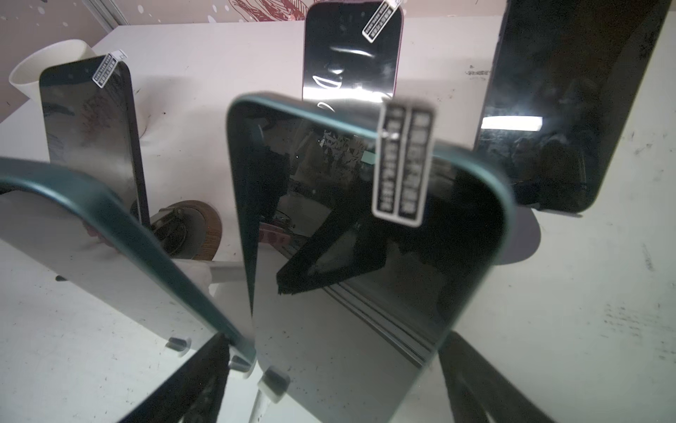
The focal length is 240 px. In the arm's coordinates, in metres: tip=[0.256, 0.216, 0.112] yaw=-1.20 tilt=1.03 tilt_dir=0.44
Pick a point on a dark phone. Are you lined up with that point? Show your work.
Dark phone: at (574, 50)
Where the gripper would land if it went straight down: (351, 353)
Offset right in the image ≈ 0.137 m
Offset up in the image ≈ 0.130 m
Image right, in the arm's axes = (cos(yaw), sin(yaw)) = (cos(-1.20), sin(-1.20)) = (0.362, -0.932)
Image up, in the arm's axes = (-sin(yaw), cos(yaw)) = (0.932, 0.362)
Move = offset right × image right + offset up × image up = 0.137 × (0.362, -0.932) + 0.130 × (0.932, 0.362) = (0.171, -0.081) m
New position = tip + move = (0.256, 0.216) + (0.171, -0.081) = (0.427, 0.135) m
Distance to move = √(0.171² + (-0.081)²) = 0.189 m
Lined up (within 0.02 m)? 0.189 ≥ 0.02, so no
